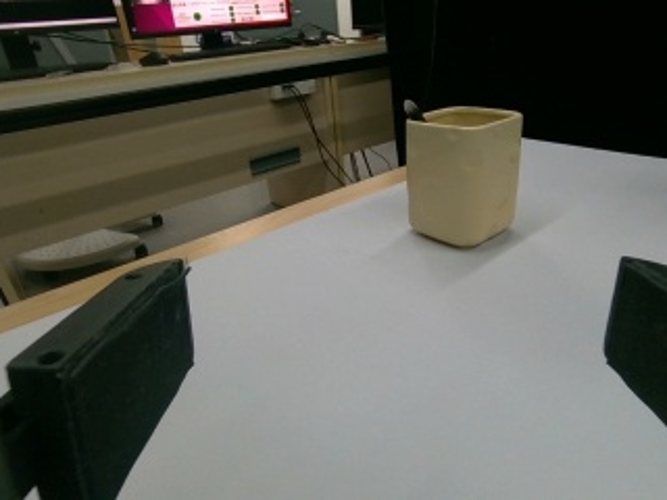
(1) Judging by the image, how wide do you think the cup is?
(A) 0.06 meters
(B) 0.10 meters
Solution: B
(2) the depth at the cup?
(A) 1.22 meters
(B) 0.37 meters
(C) 2.21 meters
(D) 0.67 meters
Solution: B
